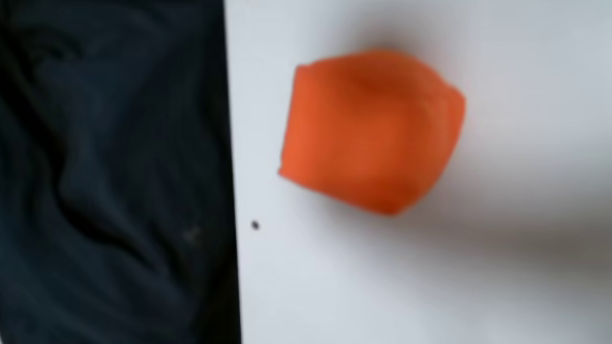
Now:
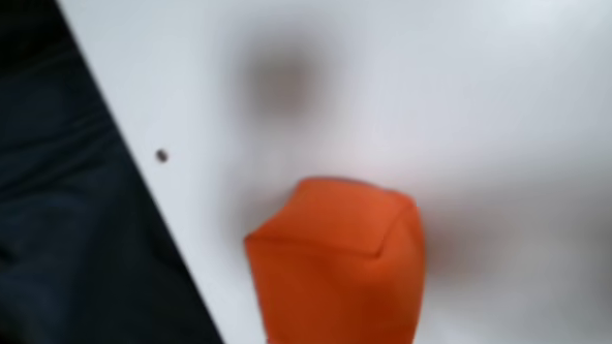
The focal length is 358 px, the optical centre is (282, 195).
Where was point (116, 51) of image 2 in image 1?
out of view
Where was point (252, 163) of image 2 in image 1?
[327, 32]
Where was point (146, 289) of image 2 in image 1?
[181, 140]
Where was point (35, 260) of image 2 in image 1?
[99, 74]
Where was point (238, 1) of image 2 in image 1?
out of view
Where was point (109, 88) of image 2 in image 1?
out of view
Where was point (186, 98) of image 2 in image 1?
out of view
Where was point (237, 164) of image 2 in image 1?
[312, 29]
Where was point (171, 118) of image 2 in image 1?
out of view
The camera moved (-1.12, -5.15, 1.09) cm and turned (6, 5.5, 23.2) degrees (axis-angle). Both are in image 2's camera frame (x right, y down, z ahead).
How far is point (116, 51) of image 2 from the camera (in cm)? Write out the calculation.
In image 1: out of view, so can't triangulate
Depth ≈ 18.9 cm
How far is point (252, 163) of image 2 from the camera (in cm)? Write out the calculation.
In image 1: (327, 32)
Lens distortion: small
Without the rotation = (327, 32) rotated by (-6, -5.5, -23.2) degrees = (235, 77)
Parallax in y = 77 - 163 = -86 px
Pixels from centre = 77 - 195 = -118 px
Depth = (focal length · move down - pixels from centre · move ahead) / parallax = (358 · (-5.15) - (-118) · 1.09) / (-86) = (-1843.7 - (-128.62)) / (-86) = -1715.08 / (-86) = 19.9 cm
